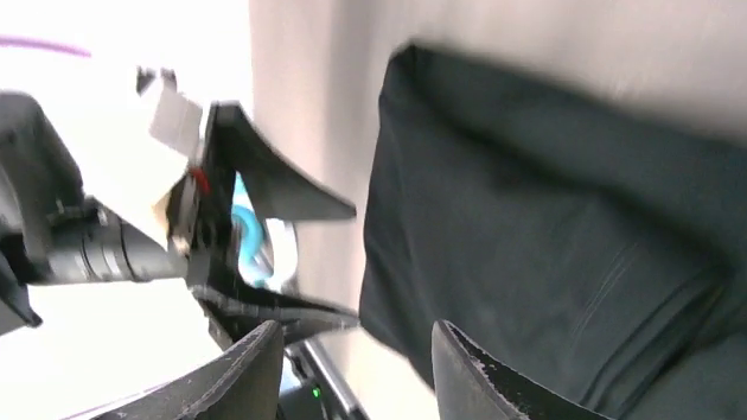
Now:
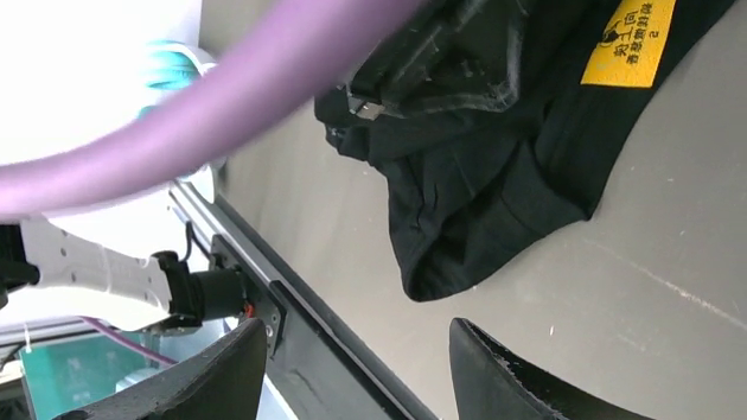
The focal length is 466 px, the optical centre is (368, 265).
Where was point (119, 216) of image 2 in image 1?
hidden
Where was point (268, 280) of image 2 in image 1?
[347, 407]
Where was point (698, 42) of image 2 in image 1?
out of view
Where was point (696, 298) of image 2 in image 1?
out of view
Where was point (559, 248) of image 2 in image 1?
out of view
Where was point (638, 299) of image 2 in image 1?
out of view
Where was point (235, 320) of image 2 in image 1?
out of view
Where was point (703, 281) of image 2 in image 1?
out of view
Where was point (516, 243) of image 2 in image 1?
out of view
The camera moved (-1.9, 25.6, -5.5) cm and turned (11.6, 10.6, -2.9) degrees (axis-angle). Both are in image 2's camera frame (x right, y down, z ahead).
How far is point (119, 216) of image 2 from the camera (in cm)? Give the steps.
In image 1: hidden, so can't triangulate
Depth by eye ≈ 78.1 cm
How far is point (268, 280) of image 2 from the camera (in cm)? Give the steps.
In image 1: (347, 407)
Lens distortion: small
With the camera's turn undone = (347, 407) rotated by (-11.6, -10.6, 2.9) degrees = (242, 521)
Shift in y = 521 − 280 = 241 px
Pixels from centre = 521 − 265 = 256 px
Depth = (focal length × move down − pixels from centre × move ahead) / shift = (466 × 25.6 − 256 × (-5.5)) / 241 = (11929.6 − (-1408)) / 241 = 13337.6 / 241 = 55.3 cm
